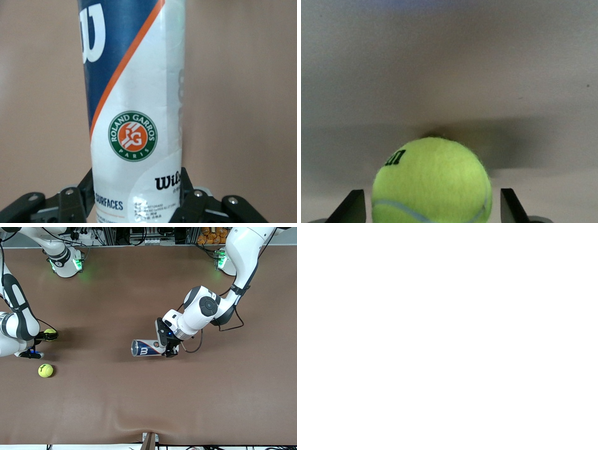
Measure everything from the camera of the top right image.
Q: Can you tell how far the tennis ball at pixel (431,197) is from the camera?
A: 11.4 cm
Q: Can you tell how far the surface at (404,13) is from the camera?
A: 10.7 cm
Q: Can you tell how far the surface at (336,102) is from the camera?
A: 14.4 cm
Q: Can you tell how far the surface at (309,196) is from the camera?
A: 22.1 cm
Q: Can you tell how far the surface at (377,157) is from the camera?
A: 17.5 cm
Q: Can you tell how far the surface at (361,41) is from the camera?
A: 11.8 cm
